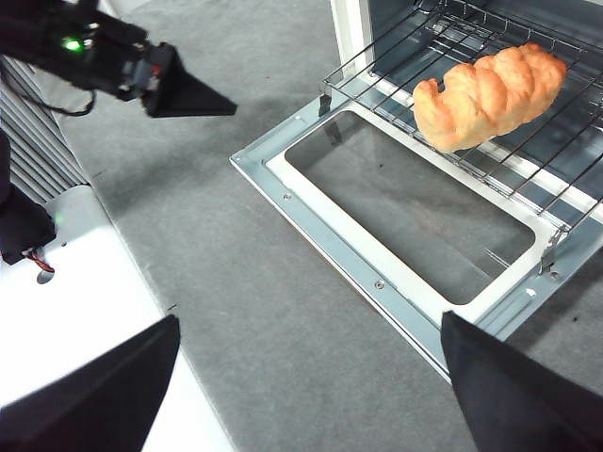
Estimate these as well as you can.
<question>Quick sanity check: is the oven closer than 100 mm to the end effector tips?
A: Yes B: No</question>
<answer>B</answer>
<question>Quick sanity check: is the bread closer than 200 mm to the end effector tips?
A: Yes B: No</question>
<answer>B</answer>
